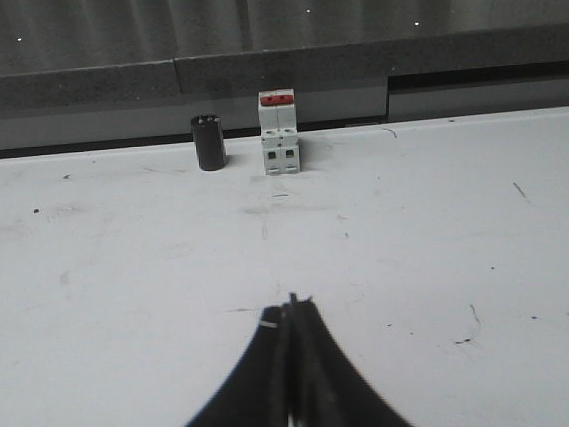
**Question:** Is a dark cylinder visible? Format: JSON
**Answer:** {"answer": true}

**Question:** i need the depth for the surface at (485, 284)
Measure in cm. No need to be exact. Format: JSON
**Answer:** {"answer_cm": 34}

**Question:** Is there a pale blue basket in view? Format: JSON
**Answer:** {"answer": false}

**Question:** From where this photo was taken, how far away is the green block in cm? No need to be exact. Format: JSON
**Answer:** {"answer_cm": null}

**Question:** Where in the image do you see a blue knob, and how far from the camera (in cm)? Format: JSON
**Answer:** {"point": null, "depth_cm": null}

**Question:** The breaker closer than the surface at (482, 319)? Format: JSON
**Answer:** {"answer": false}

